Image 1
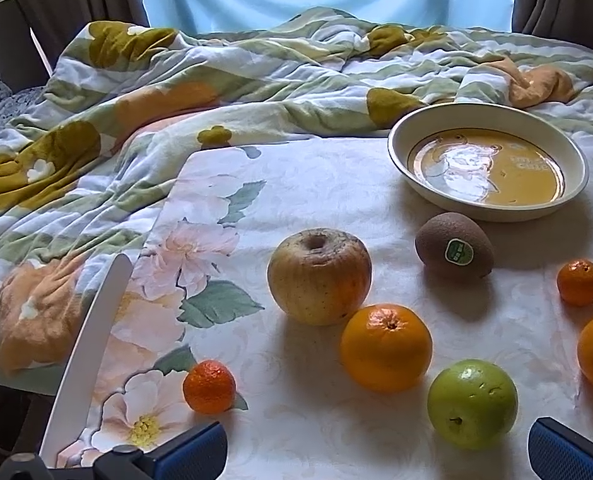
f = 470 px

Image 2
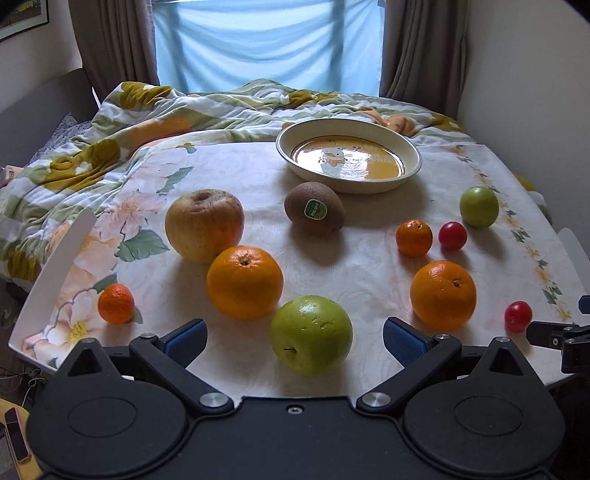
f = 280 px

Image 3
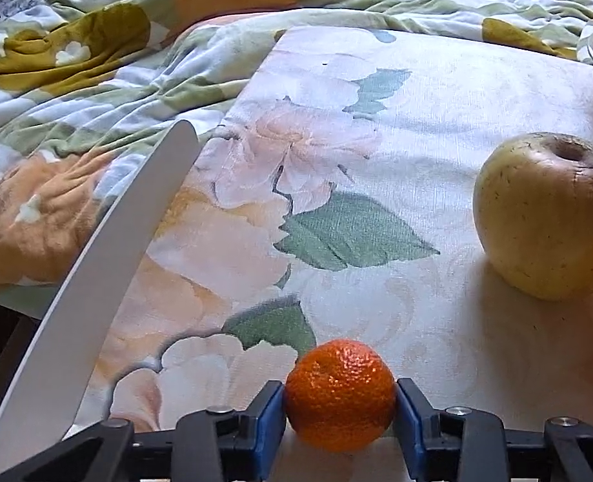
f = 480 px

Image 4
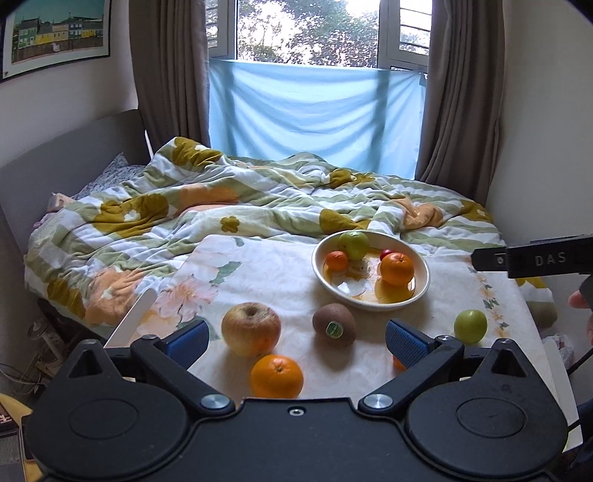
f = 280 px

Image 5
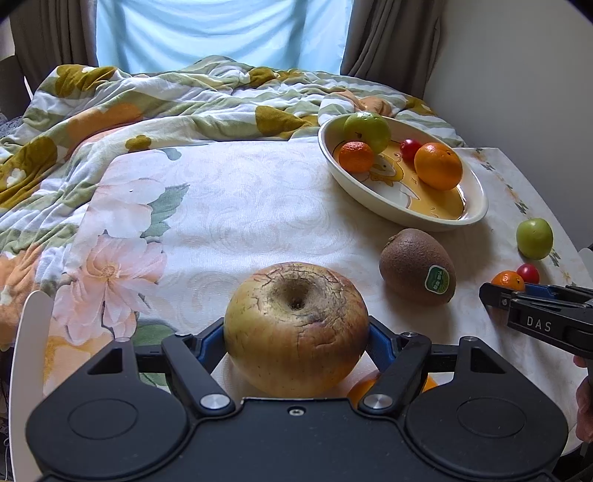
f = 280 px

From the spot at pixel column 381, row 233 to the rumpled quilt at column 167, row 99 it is thirty inches.
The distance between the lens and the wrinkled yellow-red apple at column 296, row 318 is four inches.
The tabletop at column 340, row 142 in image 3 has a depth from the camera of ten inches.
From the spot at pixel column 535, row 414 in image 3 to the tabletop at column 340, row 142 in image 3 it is seven inches.
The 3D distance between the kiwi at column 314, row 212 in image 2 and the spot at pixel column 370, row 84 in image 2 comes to sixty inches.
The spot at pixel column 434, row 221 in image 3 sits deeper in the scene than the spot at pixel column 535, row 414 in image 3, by three inches.
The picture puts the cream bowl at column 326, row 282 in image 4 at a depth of sixteen inches.
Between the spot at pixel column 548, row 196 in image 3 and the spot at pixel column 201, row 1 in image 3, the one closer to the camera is the spot at pixel column 548, row 196 in image 3.
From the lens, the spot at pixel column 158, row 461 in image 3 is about four inches away.
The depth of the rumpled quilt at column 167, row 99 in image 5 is twenty-six inches.
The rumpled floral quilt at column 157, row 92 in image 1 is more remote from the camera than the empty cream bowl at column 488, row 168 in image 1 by twenty-one inches.
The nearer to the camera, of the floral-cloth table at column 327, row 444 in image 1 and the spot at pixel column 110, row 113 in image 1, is the floral-cloth table at column 327, row 444 in image 1.
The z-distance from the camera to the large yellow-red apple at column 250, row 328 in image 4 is twelve inches.
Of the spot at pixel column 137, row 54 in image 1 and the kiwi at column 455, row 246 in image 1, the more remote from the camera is the spot at pixel column 137, row 54 in image 1.
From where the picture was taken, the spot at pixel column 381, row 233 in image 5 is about nine inches away.
